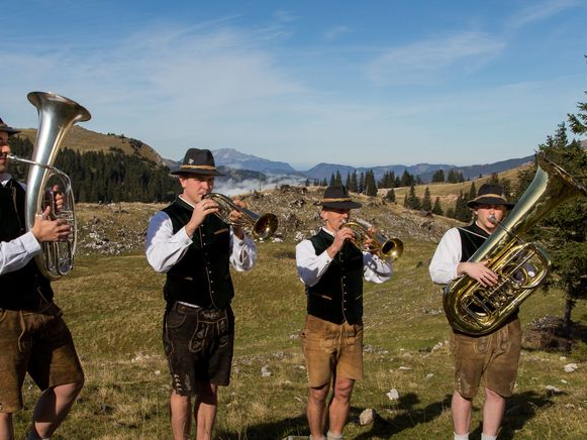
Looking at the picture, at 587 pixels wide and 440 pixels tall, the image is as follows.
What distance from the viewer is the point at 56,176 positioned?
4.01 metres

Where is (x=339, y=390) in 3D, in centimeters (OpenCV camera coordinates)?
(48, 179, 536)

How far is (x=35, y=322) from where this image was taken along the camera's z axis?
3.77 meters

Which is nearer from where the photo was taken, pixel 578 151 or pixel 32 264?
pixel 32 264

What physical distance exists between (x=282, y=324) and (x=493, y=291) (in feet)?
77.4

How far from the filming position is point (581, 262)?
1432 centimetres

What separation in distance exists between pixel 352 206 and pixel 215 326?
6.33 feet

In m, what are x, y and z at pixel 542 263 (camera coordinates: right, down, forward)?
(2.26, 0.40, 4.81)

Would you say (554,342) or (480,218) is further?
(554,342)

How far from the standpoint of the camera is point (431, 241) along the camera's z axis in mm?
64154

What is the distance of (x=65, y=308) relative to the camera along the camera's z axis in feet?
93.1

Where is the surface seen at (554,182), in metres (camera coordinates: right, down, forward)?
(2.32, -0.34, 4.71)

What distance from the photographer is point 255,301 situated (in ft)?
107

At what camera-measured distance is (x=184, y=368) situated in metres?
4.46

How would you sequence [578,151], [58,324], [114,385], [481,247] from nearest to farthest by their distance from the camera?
[58,324], [481,247], [114,385], [578,151]

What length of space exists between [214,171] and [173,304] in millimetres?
1286

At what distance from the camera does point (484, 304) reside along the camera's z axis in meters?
5.01

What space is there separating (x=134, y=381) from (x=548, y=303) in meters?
20.7

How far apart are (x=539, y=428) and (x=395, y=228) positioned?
2453 inches

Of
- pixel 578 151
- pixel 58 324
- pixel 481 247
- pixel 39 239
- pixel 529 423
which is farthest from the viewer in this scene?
pixel 578 151

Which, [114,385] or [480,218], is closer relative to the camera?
[480,218]

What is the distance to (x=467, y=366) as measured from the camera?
5068 mm

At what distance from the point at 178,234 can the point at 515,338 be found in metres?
3.39
